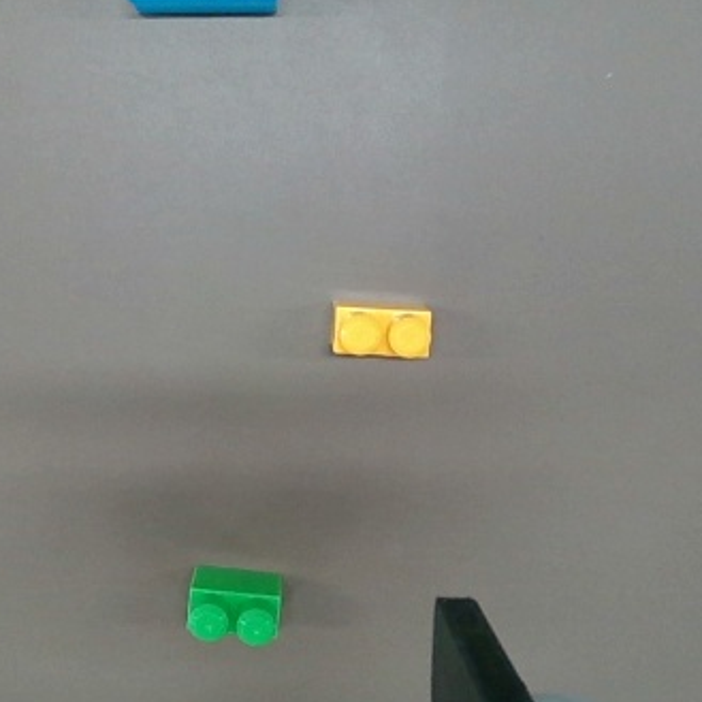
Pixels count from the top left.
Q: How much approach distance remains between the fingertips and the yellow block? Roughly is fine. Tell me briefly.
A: 37 centimeters or so.
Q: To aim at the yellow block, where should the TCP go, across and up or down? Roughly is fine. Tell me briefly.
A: 10 centimeters right and 1 centimeter up in the tool frame.
